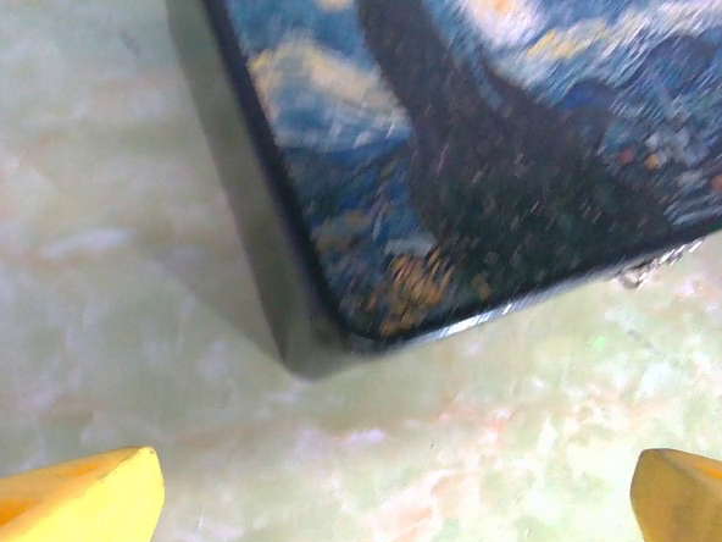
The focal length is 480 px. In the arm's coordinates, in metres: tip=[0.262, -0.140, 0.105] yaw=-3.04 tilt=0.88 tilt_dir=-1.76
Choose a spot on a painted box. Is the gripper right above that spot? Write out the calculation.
Painted box: at (512, 147)
Where the gripper would land: (314, 445)
Offset right in the picture ≈ 0.036 m
Offset up in the picture ≈ 0.081 m
Picture right, in the arm's axes = (cos(yaw), sin(yaw)) = (cos(-3.04), sin(-3.04)) = (-0.995, -0.101)
Picture up, in the arm's axes = (-sin(yaw), cos(yaw)) = (0.101, -0.995)
Move = offset right · picture right + offset up · picture up = 0.036 · (-0.995, -0.101) + 0.081 · (0.101, -0.995) = (-0.028, -0.084) m
Target = tip + move = (0.262, -0.140) + (-0.028, -0.084) = (0.234, -0.224) m
Distance to move = √((-0.028)² + (-0.084)²) = 0.089 m
Lined up (within 0.02 m)? 0.089 ≥ 0.02, so no
